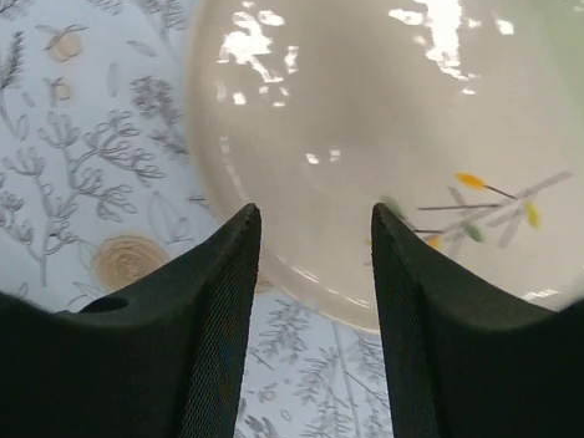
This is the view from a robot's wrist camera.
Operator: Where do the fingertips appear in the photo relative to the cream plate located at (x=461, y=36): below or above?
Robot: In the photo, the fingertips are below the cream plate located at (x=461, y=36).
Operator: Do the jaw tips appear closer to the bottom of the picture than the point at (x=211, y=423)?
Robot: No.
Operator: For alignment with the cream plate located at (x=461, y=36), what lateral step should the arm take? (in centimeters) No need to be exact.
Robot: 6 cm to the right, approximately.
